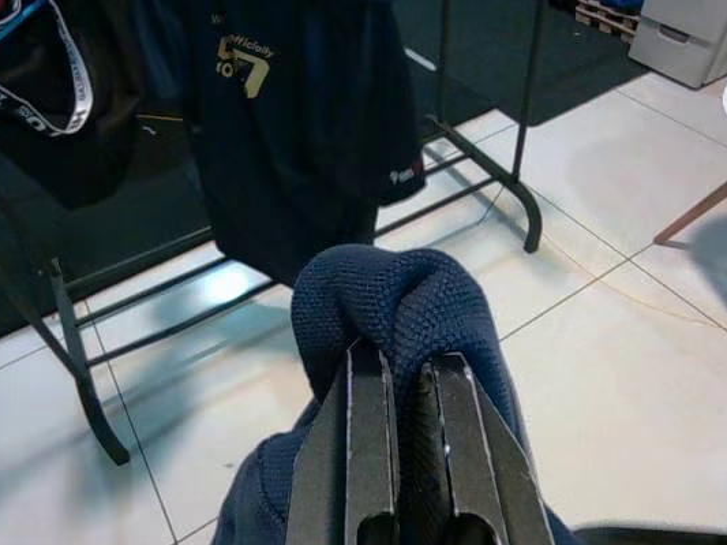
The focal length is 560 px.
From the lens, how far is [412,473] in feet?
0.263

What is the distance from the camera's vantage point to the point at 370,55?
641 millimetres

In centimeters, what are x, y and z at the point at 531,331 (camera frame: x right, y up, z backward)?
(35.0, -12.1, -114.3)

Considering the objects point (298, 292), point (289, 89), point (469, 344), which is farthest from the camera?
point (289, 89)

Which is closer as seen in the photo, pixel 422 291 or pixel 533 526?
pixel 533 526

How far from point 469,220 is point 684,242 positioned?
495 millimetres

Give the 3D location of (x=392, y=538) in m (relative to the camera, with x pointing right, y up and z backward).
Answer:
(0.004, -0.032, -0.067)

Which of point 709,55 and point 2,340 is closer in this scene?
point 2,340

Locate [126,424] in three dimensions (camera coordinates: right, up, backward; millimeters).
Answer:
(-447, -286, -1044)

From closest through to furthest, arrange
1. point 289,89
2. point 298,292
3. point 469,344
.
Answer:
point 469,344 < point 298,292 < point 289,89

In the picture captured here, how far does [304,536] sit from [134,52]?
2.267 ft

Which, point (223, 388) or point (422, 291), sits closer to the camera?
point (422, 291)

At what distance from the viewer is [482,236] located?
1320mm

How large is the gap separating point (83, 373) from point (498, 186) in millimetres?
1040

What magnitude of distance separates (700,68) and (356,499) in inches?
76.95

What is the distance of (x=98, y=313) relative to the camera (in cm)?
114.7

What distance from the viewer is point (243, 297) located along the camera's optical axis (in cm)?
111.5

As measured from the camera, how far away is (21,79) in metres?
0.580

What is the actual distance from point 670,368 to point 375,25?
2.895ft

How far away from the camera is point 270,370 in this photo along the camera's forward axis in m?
1.099

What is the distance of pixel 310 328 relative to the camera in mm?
115

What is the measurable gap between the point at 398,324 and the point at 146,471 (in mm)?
1033

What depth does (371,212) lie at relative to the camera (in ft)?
2.793
